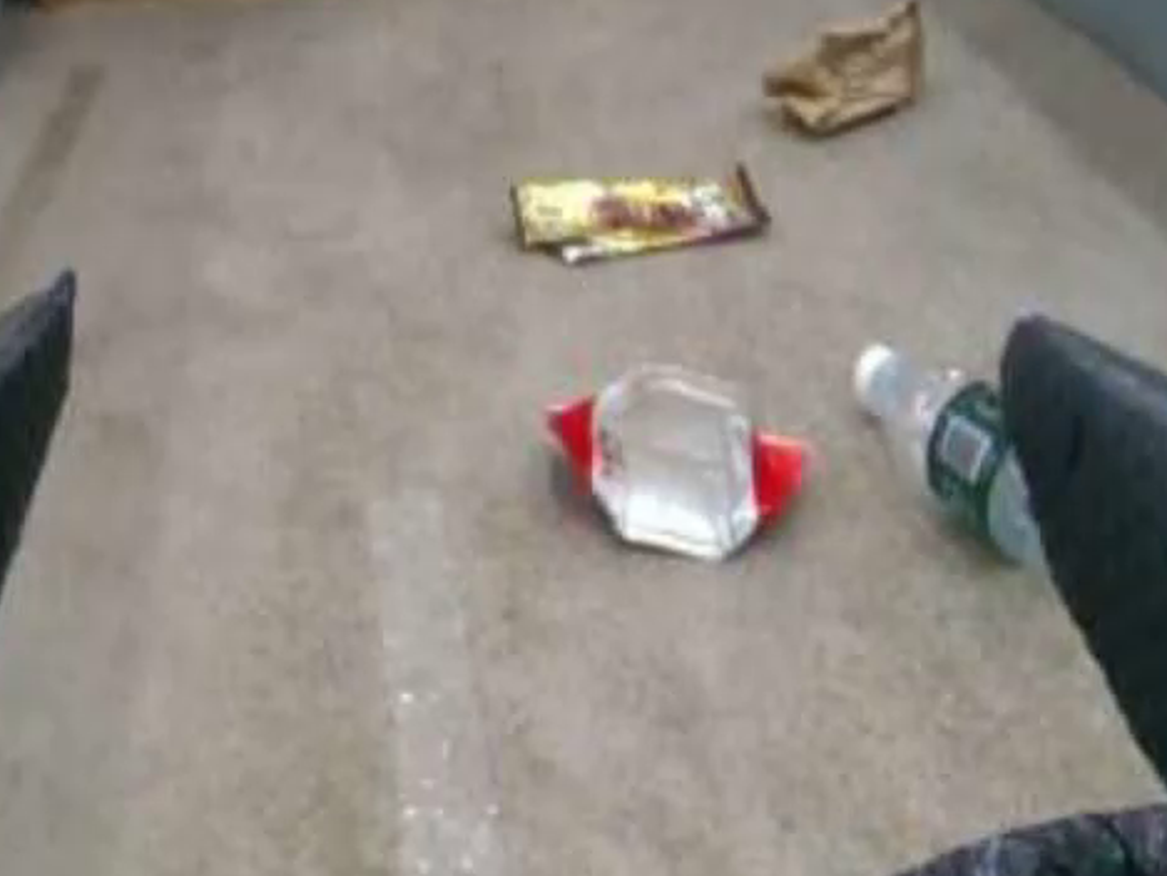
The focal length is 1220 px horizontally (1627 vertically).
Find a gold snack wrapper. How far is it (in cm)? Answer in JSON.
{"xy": [595, 222], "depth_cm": 101.1}
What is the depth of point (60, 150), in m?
1.206
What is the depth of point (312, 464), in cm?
80.7
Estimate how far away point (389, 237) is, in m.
1.037
